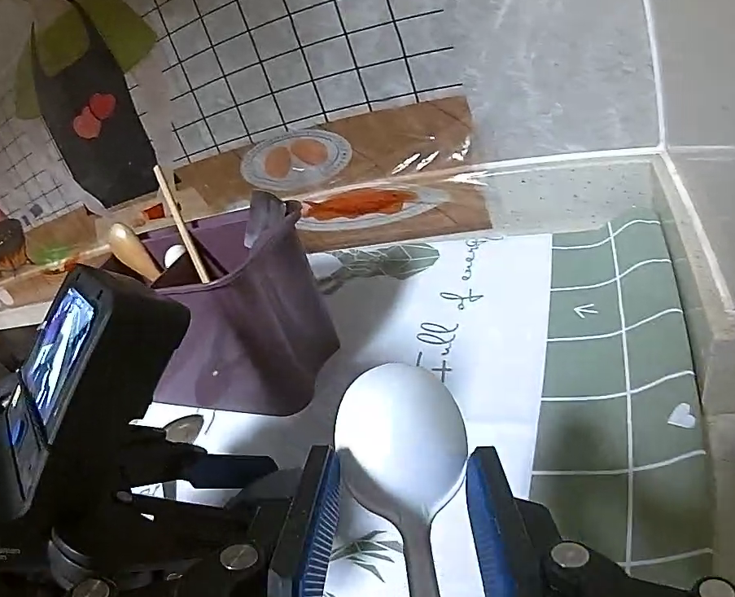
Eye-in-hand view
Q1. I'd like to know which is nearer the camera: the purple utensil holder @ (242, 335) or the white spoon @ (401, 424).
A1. white spoon

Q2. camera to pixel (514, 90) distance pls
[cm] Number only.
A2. 34.1

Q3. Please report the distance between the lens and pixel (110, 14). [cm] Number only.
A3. 38.5

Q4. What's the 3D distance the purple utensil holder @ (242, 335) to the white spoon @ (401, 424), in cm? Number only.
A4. 17.3

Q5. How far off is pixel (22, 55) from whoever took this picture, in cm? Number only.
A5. 43.8

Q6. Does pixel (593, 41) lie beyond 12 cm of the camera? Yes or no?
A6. yes

